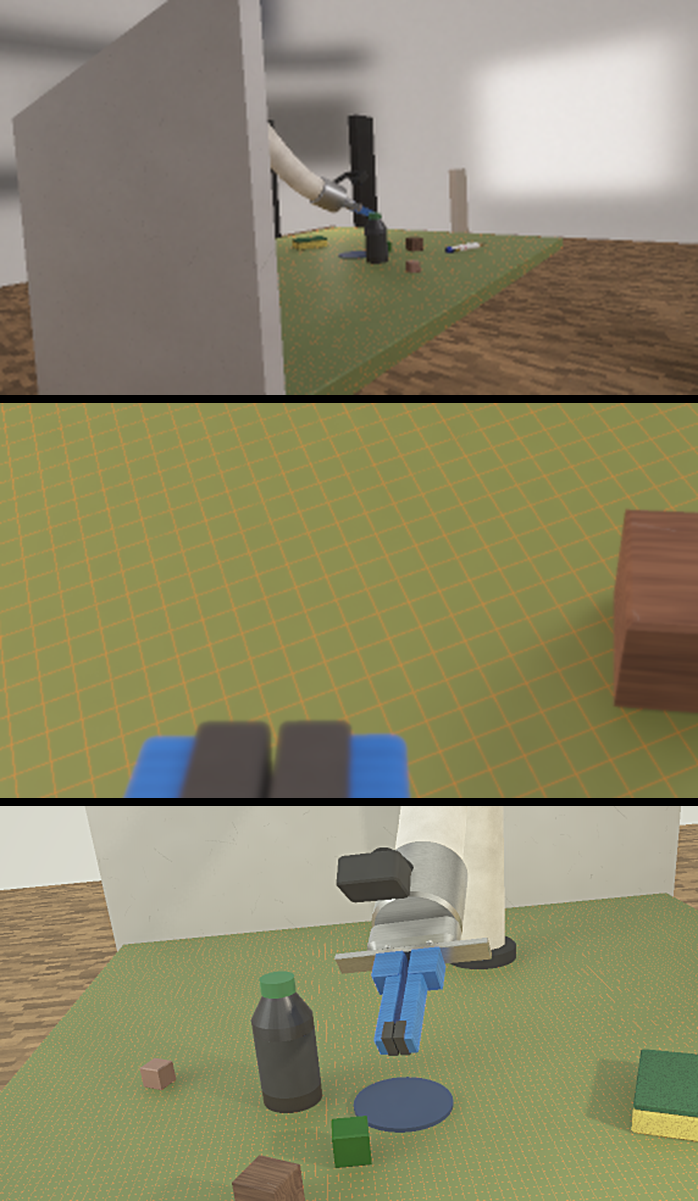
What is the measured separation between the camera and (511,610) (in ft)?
0.777

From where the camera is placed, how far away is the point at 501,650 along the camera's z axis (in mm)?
230

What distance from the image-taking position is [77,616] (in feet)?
0.840

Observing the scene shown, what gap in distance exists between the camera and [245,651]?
24.1 cm

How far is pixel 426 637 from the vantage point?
235mm

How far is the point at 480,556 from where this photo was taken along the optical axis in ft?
0.816
